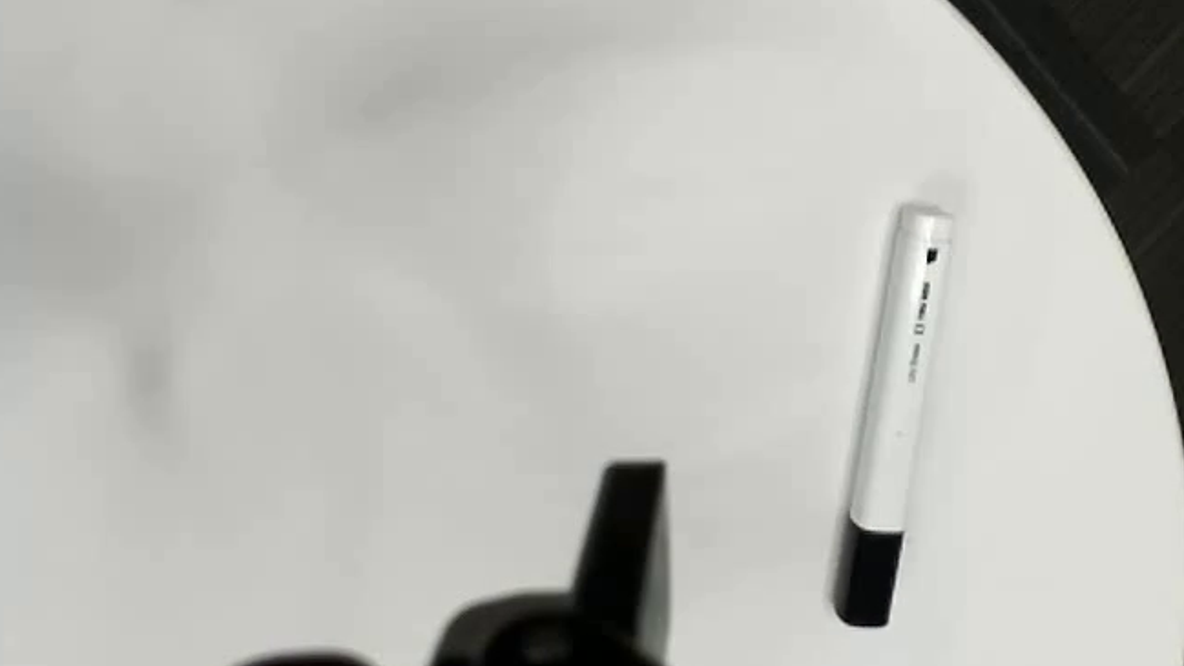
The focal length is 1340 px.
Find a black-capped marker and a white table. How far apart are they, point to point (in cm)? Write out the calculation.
Black-capped marker: at (898, 402), depth ≈ 42.6 cm
White table: at (416, 285), depth ≈ 39.8 cm
Difference across the image ≈ 15.0 cm
Depth difference = 42.6 - 39.8 = 2.8 cm
Straight-line distance = sqrt(difference across the image^2 + depth difference^2) = sqrt(15.0^2 + 2.8^2) = 15.3 cm
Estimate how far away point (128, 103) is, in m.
0.365
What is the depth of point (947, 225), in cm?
41.8
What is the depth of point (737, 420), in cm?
43.3
